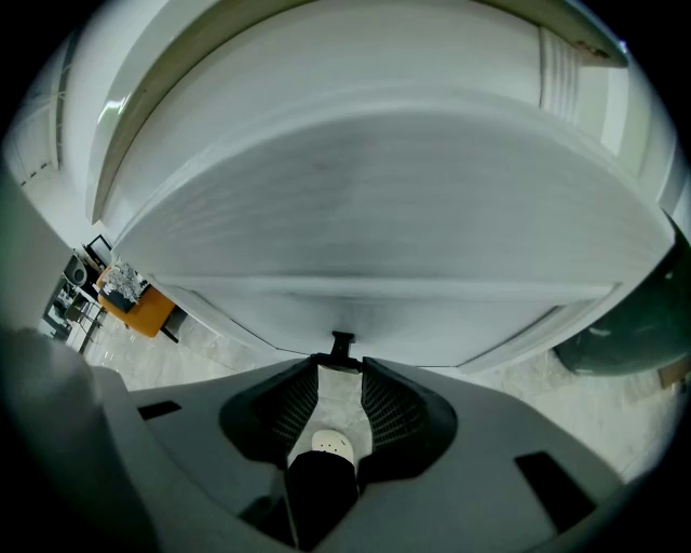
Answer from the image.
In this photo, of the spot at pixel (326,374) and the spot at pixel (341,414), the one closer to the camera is the spot at pixel (341,414).
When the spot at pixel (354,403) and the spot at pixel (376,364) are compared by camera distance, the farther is the spot at pixel (354,403).
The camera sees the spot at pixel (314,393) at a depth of 10.3 cm.
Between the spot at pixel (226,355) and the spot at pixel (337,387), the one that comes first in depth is the spot at pixel (337,387).
